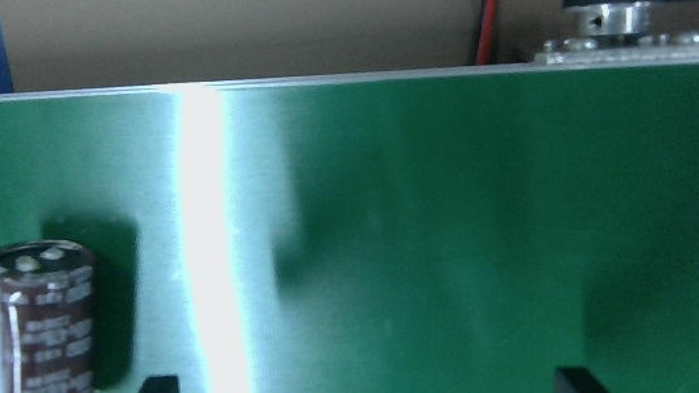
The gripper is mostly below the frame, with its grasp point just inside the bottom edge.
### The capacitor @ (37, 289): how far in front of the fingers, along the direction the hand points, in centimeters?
1.0

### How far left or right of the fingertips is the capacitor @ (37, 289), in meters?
left: 0.089

